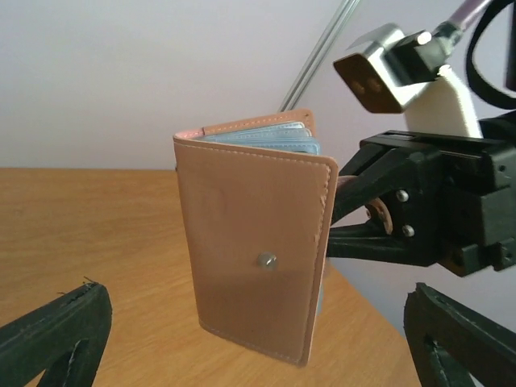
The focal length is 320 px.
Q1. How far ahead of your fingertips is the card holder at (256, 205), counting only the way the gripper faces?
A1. 53 mm or so.

